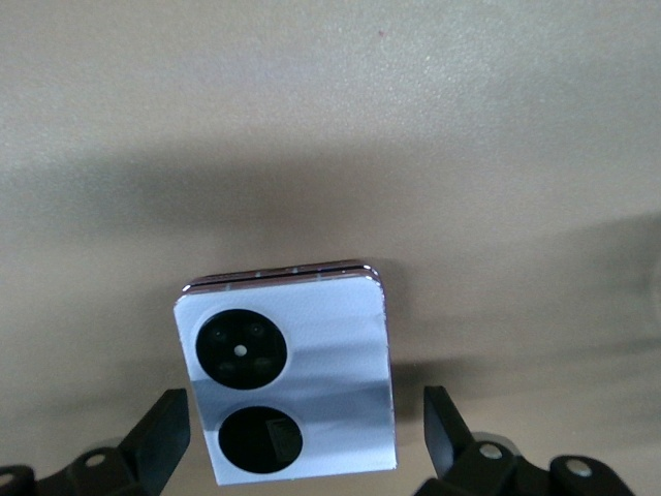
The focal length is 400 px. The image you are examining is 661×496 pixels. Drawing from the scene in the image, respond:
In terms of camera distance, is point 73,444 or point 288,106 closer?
point 288,106

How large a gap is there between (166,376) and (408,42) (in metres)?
0.153

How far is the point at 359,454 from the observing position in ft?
0.502

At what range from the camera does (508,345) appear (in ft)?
0.521

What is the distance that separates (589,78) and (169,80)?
0.454ft

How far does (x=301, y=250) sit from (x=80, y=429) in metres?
0.124

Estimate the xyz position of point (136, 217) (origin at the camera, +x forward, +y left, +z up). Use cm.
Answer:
(14.3, 7.1, 1.2)

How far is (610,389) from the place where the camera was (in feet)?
0.542

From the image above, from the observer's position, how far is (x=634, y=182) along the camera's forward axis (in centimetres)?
14.1

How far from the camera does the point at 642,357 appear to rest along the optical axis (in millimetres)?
161

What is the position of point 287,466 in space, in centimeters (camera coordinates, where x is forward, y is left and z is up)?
(15.3, 1.7, -8.4)

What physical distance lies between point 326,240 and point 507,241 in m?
0.066

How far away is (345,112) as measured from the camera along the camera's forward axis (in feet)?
0.438

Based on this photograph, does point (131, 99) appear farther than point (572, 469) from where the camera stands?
Yes

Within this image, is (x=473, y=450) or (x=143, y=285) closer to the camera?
(x=473, y=450)

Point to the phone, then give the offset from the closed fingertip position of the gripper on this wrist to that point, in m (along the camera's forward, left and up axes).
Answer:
[289,377], offset (-0.020, 0.005, 0.014)

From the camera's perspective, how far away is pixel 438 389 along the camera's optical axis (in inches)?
5.63

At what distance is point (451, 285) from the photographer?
0.151 meters
